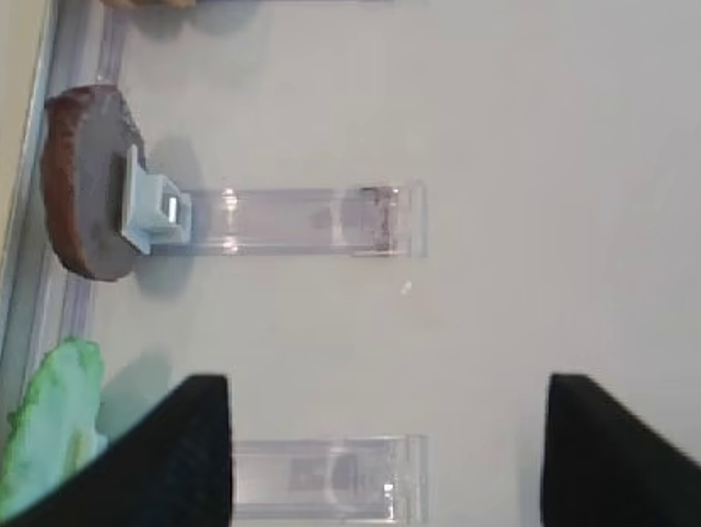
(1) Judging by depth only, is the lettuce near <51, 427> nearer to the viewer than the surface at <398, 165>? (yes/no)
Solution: Yes.
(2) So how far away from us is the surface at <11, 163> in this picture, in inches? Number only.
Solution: 17.6
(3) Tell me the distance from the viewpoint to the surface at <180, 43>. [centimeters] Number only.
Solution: 45.9
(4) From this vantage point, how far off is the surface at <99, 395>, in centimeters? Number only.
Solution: 37.8
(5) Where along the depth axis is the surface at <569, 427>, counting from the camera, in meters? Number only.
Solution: 0.105
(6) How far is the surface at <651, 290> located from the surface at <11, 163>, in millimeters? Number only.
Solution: 334
